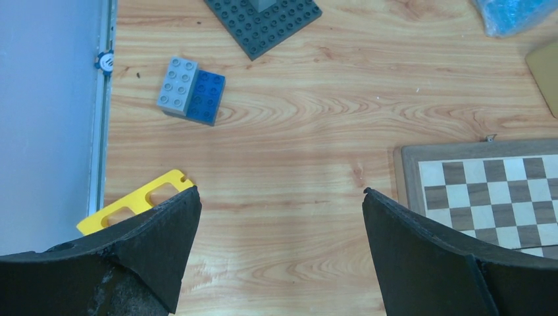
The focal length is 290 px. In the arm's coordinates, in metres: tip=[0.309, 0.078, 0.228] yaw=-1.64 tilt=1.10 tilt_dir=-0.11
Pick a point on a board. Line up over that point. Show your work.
Board: pixel (479, 185)
Spot straight below the gripper: (267, 209)
Error right in the picture ≈ 0.280 m
Error up in the picture ≈ 0.033 m
Picture right, in the arm's axes = (cos(yaw), sin(yaw)) = (cos(-1.64), sin(-1.64)) = (-0.069, -0.998)
Picture up, in the arm's axes = (-sin(yaw), cos(yaw)) = (0.998, -0.069)
Move = error right × picture right + error up × picture up = 0.280 × (-0.069, -0.998) + 0.033 × (0.998, -0.069) = (0.014, -0.282) m
Target = tip + move = (0.309, 0.078) + (0.014, -0.282) = (0.323, -0.204) m
Length of the move = √(0.014² + (-0.282)²) = 0.282 m
Lined up before the move (within 0.02 m)? 0.282 ≥ 0.02, so no
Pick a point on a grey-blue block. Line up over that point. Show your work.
Grey-blue block: pixel (181, 76)
Spot straight below the gripper: (267, 209)
Error right in the picture ≈ -0.107 m
Error up in the picture ≈ 0.151 m
Picture right, in the arm's axes = (cos(yaw), sin(yaw)) = (cos(-1.64), sin(-1.64)) = (-0.069, -0.998)
Picture up, in the arm's axes = (-sin(yaw), cos(yaw)) = (0.998, -0.069)
Move = error right × picture right + error up × picture up = -0.107 × (-0.069, -0.998) + 0.151 × (0.998, -0.069) = (0.158, 0.096) m
Target = tip + move = (0.309, 0.078) + (0.158, 0.096) = (0.467, 0.174) m
Length of the move = √(0.158² + 0.096²) = 0.185 m
Lined up before the move (within 0.02 m)? 0.185 ≥ 0.02, so no
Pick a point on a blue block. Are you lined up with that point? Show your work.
Blue block: pixel (202, 111)
Spot straight below the gripper: (267, 209)
Error right in the picture ≈ -0.084 m
Error up in the picture ≈ 0.117 m
Picture right, in the arm's axes = (cos(yaw), sin(yaw)) = (cos(-1.64), sin(-1.64)) = (-0.069, -0.998)
Picture up, in the arm's axes = (-sin(yaw), cos(yaw)) = (0.998, -0.069)
Move = error right × picture right + error up × picture up = -0.084 × (-0.069, -0.998) + 0.117 × (0.998, -0.069) = (0.123, 0.076) m
Target = tip + move = (0.309, 0.078) + (0.123, 0.076) = (0.432, 0.154) m
Length of the move = √(0.123² + 0.076²) = 0.145 m
Lined up (within 0.02 m)? 0.145 ≥ 0.02, so no
